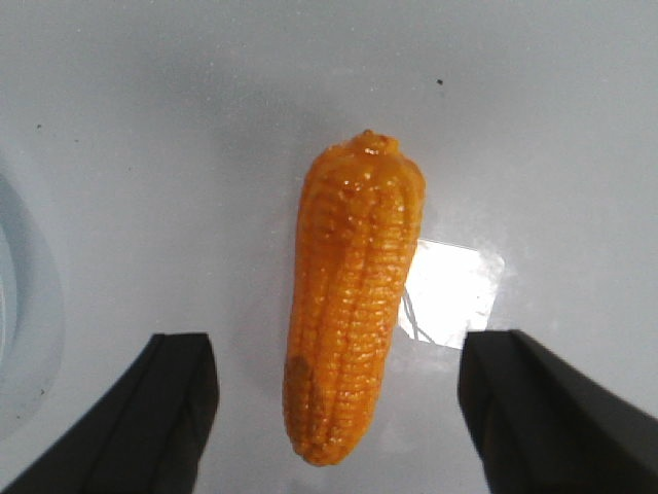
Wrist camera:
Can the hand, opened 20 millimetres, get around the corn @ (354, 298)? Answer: No
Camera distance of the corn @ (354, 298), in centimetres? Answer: The corn @ (354, 298) sits about 17.0 centimetres away.
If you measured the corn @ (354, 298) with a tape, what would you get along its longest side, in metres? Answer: I'd guess 0.130 metres.
